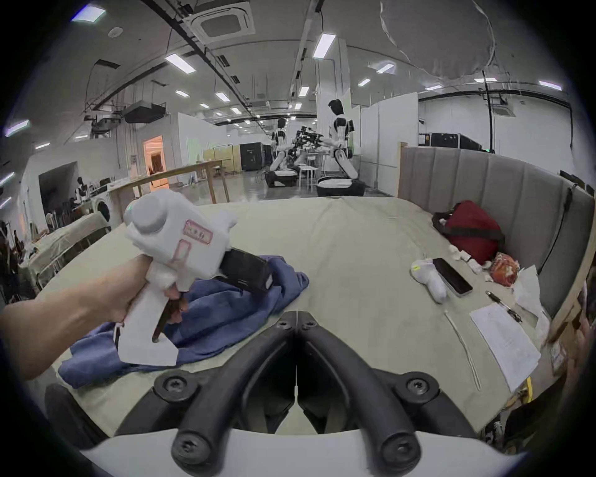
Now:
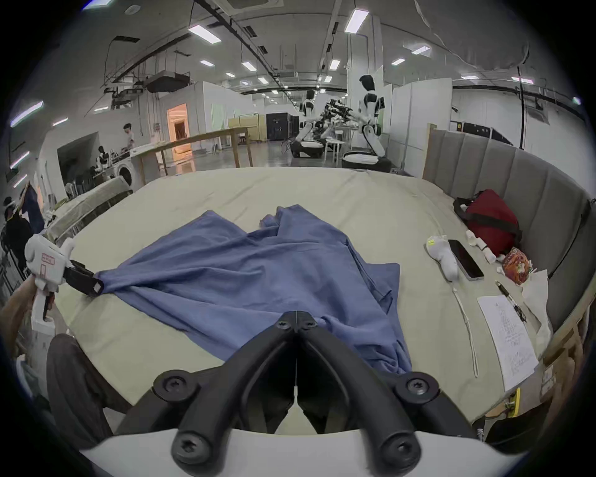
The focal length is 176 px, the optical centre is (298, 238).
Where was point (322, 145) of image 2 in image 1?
[296, 173]
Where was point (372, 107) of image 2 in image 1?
[342, 131]
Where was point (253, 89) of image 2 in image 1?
[226, 120]
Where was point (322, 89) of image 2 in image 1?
[293, 117]
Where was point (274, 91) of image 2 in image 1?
[246, 121]
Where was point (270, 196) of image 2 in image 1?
[251, 236]
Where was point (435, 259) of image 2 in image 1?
[422, 283]
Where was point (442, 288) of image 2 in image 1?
[432, 312]
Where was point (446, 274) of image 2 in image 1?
[435, 297]
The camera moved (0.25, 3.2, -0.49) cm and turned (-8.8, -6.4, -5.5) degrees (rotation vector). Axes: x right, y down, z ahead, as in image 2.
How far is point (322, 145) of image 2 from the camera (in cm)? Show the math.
Match in image 1: (296, 173)
Lens distortion: too large to triangulate
Estimated depth ≈ 336.7 cm
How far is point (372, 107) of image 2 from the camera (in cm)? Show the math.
Match in image 1: (342, 131)
Lens distortion: too large to triangulate
Estimated depth ≈ 167.0 cm
